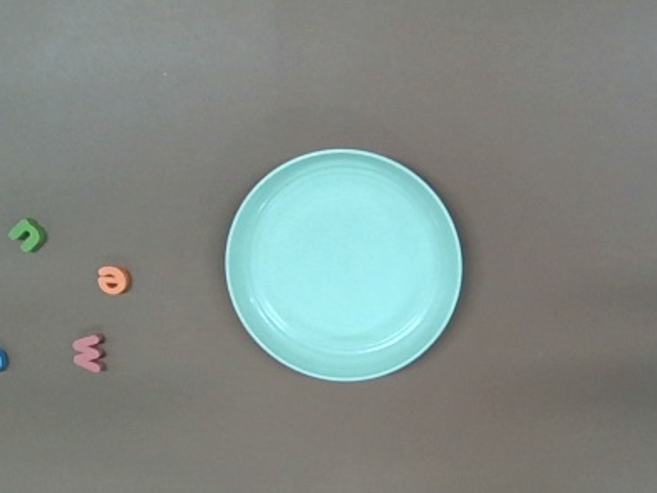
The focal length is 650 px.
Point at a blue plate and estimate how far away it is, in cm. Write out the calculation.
Location: (344, 249)
Edge pixels: (260, 181), (426, 347)
Span in the image = √((426 - 260)² + (347 - 181)²) = 235 px
Physical span ≈ 19.7 cm
Depth = focal length · physical span / span in the image = 650 · 19.7 / 235 = 54.5 cm
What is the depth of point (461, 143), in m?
0.538
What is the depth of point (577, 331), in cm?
57.2
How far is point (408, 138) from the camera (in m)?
0.539
